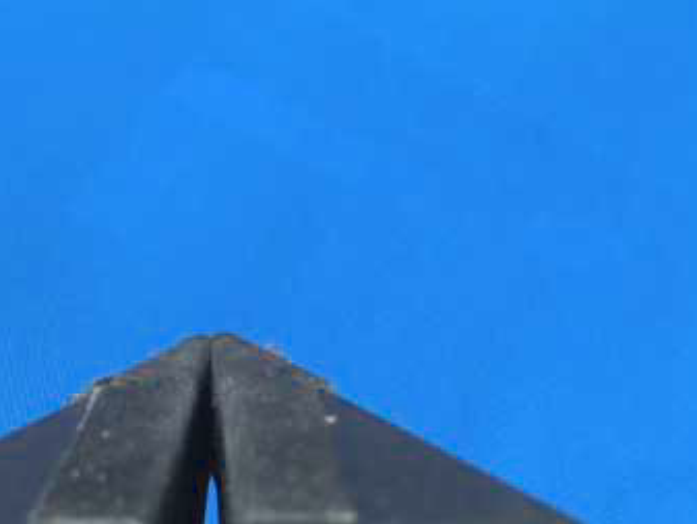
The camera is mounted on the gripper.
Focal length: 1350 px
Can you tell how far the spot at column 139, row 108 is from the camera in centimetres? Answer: 32.3 cm.
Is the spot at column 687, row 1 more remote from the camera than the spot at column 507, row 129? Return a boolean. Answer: True
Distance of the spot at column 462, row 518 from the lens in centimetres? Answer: 9.5 cm.
